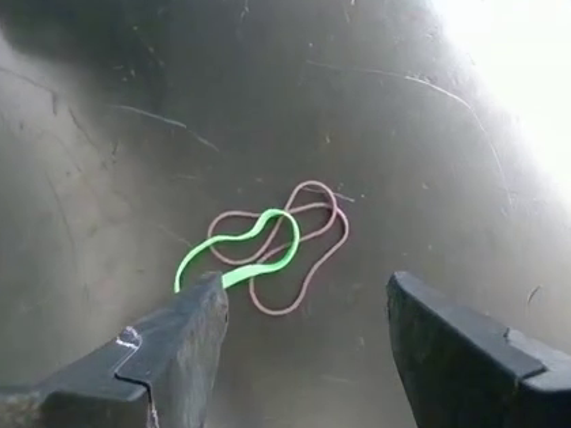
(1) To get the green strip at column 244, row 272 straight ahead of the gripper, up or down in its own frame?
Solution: down
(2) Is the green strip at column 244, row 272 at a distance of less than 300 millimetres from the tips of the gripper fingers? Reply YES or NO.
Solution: YES
